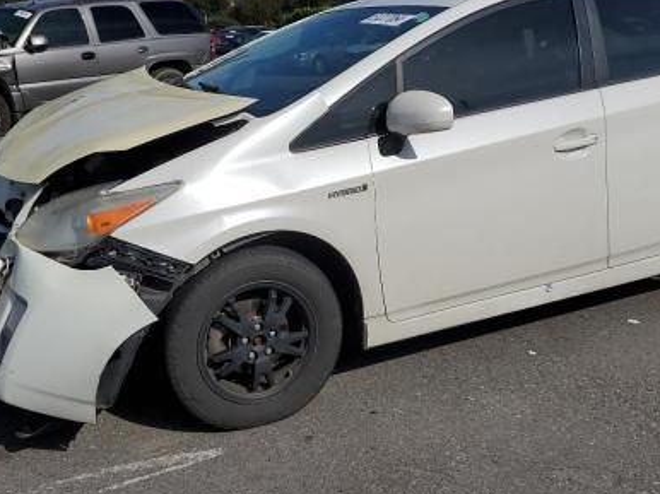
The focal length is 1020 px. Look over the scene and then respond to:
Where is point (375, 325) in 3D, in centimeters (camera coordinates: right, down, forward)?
(18, 31, 411)

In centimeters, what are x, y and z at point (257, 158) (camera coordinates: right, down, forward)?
(-27, -33, 384)

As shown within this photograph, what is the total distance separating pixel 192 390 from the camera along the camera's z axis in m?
3.76

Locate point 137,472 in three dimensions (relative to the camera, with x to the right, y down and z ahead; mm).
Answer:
(-675, 792, 3667)

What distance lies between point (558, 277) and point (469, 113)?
2.80ft

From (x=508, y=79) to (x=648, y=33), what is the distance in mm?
917

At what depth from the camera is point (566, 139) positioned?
14.4 feet

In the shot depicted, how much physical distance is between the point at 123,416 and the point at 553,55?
241cm

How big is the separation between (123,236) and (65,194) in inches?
18.6

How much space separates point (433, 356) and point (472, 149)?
1022mm

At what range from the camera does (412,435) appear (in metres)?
3.86

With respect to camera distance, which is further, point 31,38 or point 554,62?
point 31,38

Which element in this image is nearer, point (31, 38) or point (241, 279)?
point (241, 279)

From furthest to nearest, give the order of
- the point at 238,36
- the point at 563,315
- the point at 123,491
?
the point at 238,36 > the point at 563,315 > the point at 123,491

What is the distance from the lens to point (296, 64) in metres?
4.58

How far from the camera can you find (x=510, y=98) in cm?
437

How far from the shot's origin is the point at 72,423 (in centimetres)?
405

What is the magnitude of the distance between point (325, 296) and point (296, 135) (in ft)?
2.06

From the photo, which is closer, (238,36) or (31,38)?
(31,38)

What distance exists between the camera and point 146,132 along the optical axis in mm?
3807

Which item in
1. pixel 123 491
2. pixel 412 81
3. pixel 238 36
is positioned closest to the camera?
pixel 123 491

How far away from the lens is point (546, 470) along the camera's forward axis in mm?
3530

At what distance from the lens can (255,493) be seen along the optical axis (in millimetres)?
3472
